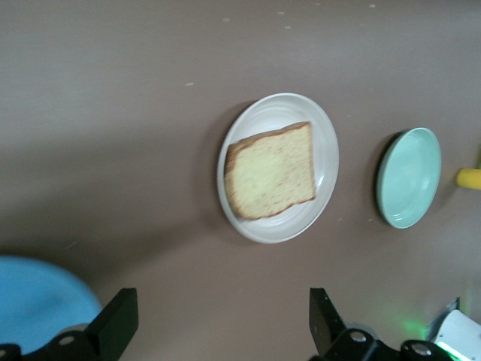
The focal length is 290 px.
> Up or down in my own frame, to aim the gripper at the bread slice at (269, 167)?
up
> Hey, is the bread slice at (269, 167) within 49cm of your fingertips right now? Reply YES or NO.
YES
